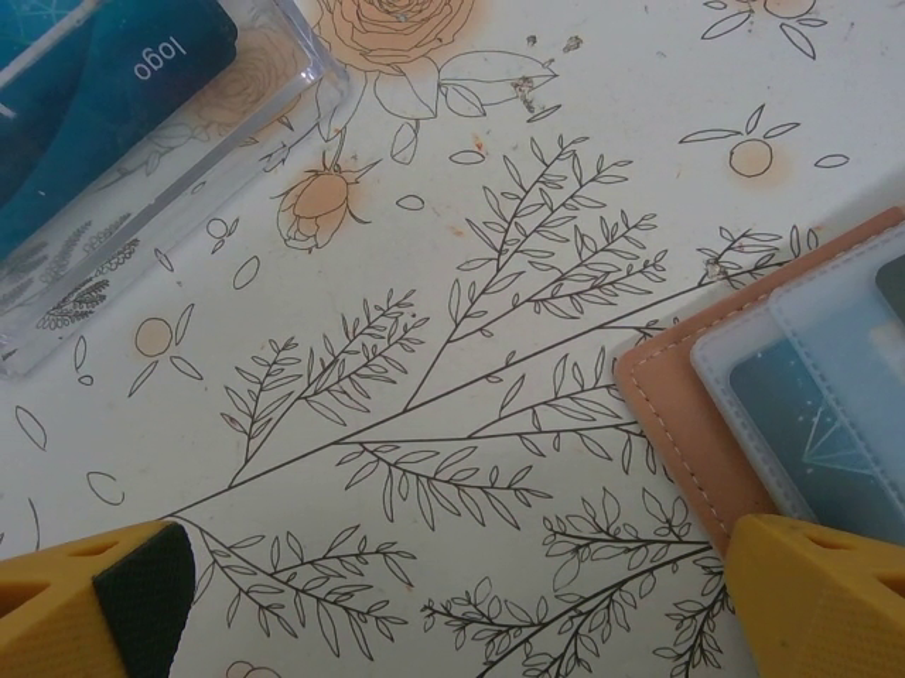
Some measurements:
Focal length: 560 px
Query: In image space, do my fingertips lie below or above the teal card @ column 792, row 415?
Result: below
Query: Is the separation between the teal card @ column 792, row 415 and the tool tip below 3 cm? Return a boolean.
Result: false
